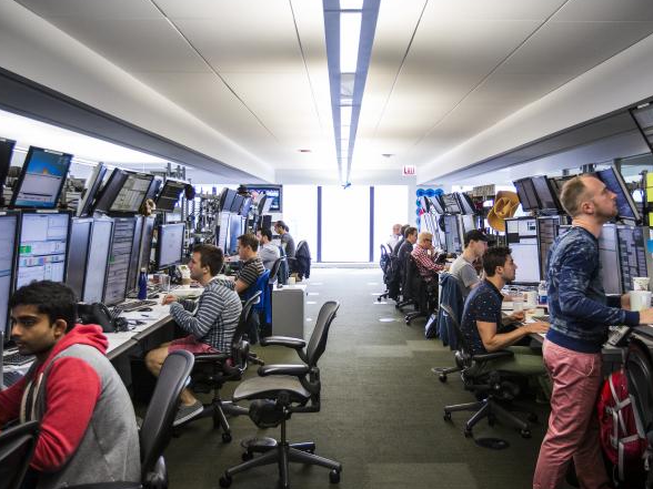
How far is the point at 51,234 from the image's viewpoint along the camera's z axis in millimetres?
2981

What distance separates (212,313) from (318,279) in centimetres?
940

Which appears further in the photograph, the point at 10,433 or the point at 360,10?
the point at 360,10

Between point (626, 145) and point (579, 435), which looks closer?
point (579, 435)

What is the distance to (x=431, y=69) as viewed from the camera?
4.99 meters

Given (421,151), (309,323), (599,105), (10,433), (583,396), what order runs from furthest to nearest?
(421,151), (309,323), (599,105), (583,396), (10,433)

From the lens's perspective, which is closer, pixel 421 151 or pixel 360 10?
pixel 360 10

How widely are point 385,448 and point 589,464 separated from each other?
4.09ft

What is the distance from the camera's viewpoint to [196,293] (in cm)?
477

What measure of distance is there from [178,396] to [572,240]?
1.72 meters

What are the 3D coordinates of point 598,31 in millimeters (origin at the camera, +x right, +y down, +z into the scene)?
(1925, -1511, 3878)

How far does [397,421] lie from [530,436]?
87 centimetres

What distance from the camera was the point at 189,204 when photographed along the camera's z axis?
251 inches

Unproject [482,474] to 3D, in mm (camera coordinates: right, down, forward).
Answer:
(853, 1250, 3050)

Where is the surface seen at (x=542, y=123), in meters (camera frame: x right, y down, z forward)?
(2.40, -1.34, 6.11)

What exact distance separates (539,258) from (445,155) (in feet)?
23.8

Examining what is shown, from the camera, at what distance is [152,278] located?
16.4ft

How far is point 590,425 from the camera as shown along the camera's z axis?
2.49 m

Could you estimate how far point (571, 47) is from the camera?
4236 mm

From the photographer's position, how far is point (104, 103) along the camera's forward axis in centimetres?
491

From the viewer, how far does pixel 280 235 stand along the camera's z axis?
890 centimetres

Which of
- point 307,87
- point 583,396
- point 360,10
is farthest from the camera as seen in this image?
point 307,87

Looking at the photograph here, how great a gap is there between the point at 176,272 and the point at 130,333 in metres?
2.44
